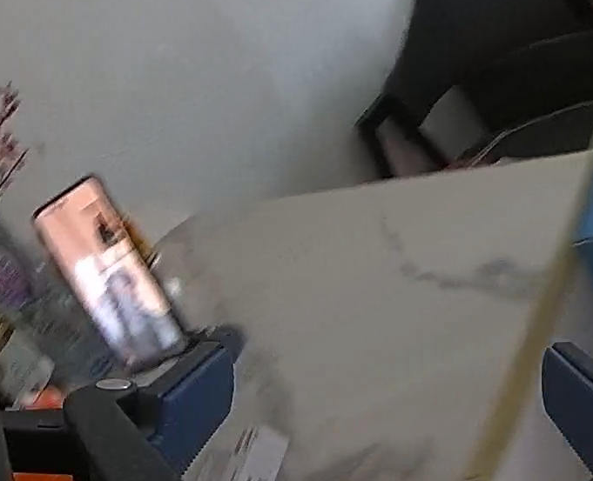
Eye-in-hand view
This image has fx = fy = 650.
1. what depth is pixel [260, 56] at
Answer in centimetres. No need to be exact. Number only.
105
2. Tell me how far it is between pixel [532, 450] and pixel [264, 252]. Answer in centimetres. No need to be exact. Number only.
50
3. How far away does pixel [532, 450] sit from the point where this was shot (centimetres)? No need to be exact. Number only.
20
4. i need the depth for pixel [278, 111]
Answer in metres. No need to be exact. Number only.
1.07
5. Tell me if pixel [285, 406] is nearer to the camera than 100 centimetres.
Yes.
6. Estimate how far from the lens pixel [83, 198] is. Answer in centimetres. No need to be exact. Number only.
50
